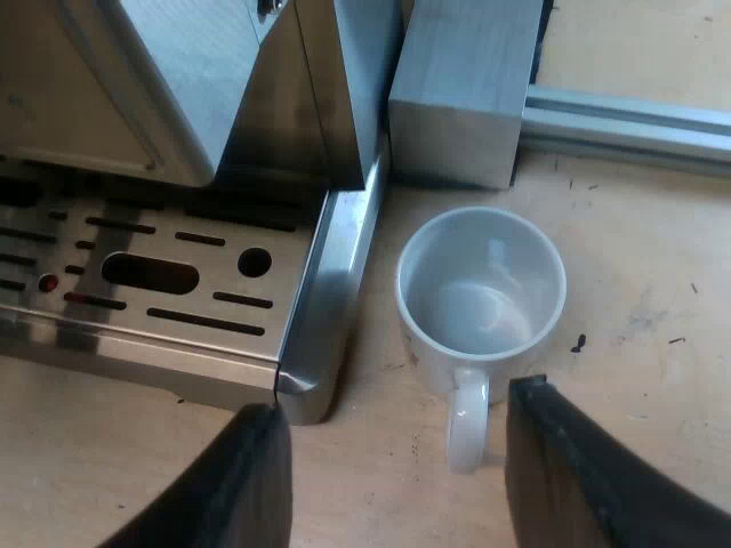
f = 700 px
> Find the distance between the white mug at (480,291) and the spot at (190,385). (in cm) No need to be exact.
18
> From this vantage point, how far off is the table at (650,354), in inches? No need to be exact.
16
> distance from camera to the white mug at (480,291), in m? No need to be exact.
0.43
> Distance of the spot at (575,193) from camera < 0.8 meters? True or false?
True.
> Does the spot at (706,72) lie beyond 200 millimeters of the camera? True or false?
True.
